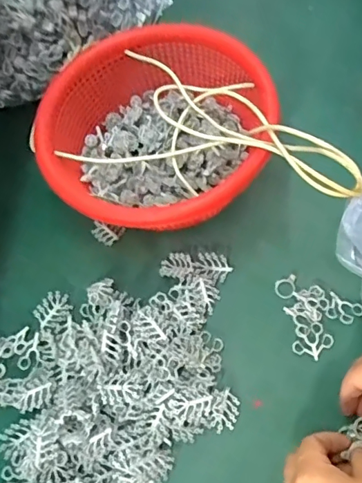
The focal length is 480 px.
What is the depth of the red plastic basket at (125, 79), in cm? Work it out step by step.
Edge pixels: (33, 121), (279, 121)
True size ≈ 24.6 cm
Size in pixels = 279 - 33 = 246 px
Distance = focal length · true size / size in pixels = 480 · 24.6 / 246 = 48.0 cm
